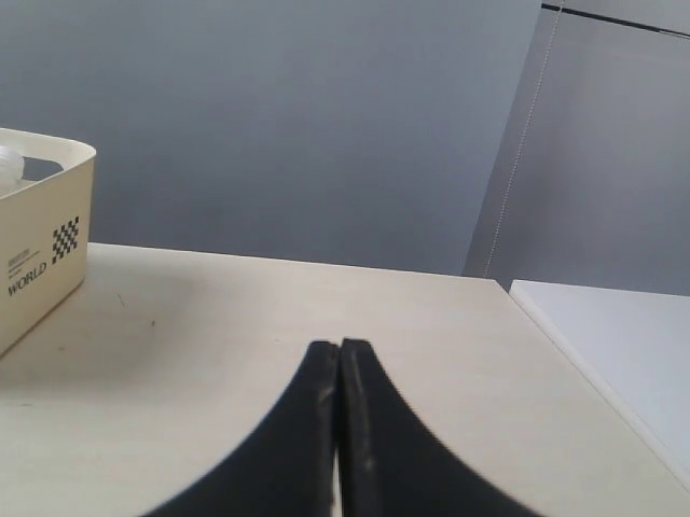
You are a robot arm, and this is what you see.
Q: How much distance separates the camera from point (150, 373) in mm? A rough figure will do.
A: 446
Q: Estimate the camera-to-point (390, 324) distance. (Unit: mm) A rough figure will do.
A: 576
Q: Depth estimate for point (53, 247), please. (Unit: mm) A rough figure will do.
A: 478
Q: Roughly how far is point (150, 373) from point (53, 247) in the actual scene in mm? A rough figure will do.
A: 147
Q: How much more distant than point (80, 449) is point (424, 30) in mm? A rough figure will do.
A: 523
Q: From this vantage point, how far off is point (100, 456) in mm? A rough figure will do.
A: 361
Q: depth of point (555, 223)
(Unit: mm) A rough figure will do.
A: 1105
